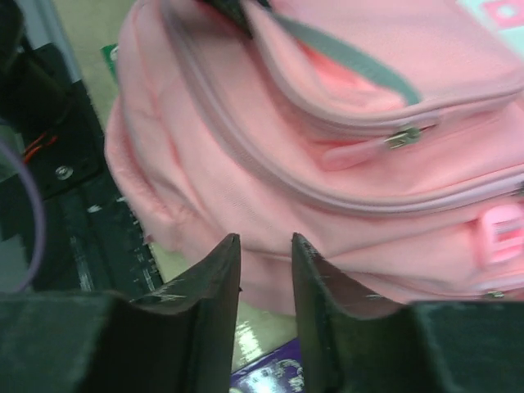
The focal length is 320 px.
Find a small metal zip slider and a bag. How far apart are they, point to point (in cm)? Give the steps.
Small metal zip slider: at (410, 135), depth ≈ 14.4 cm
Bag: at (359, 127), depth ≈ 14.0 cm
Difference in the image plane ≈ 2.4 cm
Depth difference = 14.4 − 14.0 = 0.4 cm
Total distance = √(difference in the image plane² + depth difference²) = √(2.4² + 0.4²) = 2.4 cm
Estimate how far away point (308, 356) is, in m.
0.10
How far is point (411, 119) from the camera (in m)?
0.14
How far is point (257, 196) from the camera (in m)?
0.16
